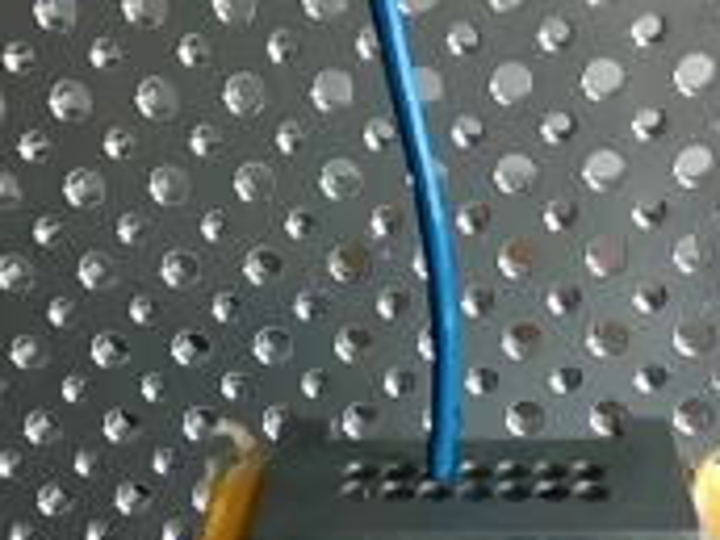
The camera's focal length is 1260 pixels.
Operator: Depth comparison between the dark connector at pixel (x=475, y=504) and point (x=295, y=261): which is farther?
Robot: Point (x=295, y=261)
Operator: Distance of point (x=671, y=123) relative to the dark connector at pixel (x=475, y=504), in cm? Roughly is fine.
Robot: Approximately 17 centimetres
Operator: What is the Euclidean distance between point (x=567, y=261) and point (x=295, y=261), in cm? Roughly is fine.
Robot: Approximately 6 centimetres
